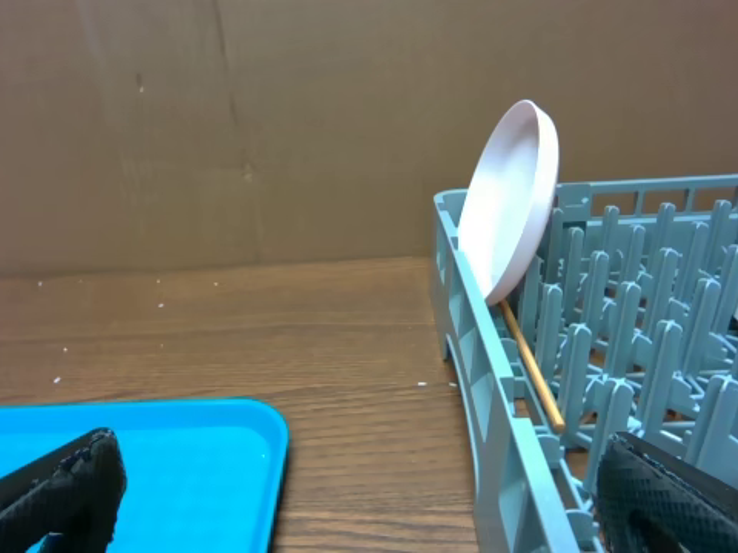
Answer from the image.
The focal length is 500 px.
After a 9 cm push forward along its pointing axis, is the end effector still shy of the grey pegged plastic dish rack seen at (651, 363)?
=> Yes
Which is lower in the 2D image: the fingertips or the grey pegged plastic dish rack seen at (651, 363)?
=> The fingertips
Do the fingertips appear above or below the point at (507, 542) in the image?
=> Above
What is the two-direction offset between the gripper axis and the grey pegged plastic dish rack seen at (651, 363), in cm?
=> 17.8 cm right; 10.4 cm down
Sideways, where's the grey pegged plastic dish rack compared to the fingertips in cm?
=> 17.8 cm right
